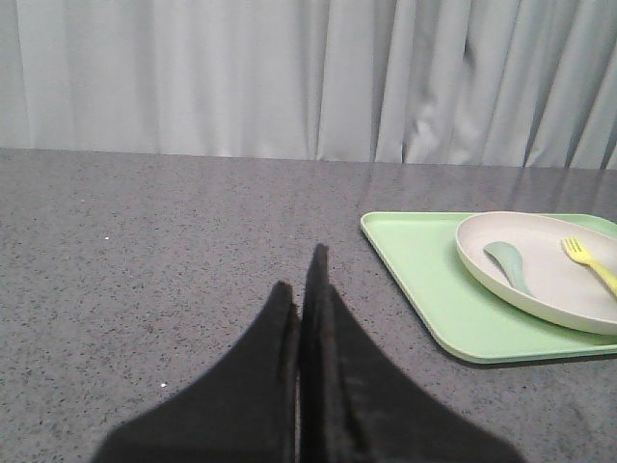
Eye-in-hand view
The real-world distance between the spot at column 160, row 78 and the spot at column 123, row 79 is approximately 52 mm.
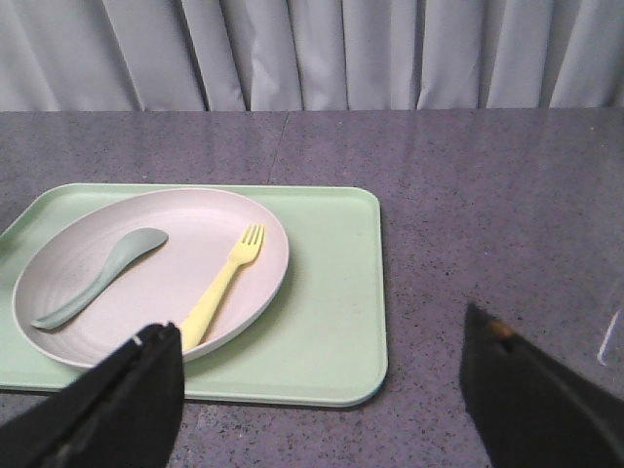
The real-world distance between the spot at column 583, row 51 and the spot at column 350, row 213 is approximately 421 mm.
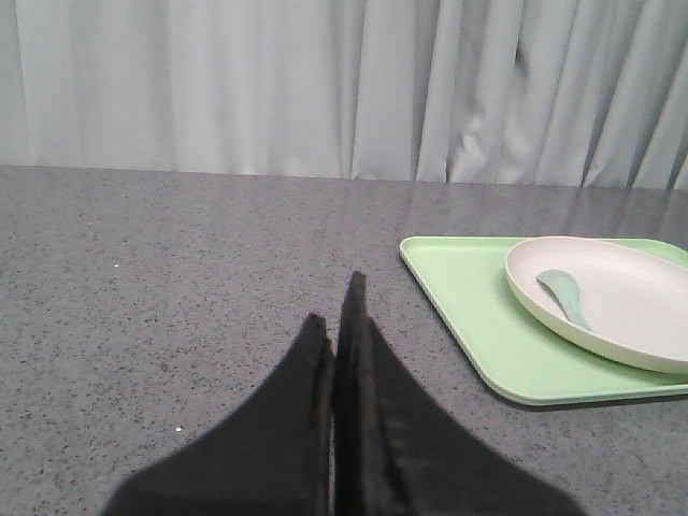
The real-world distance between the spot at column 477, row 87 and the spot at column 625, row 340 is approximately 480 mm.
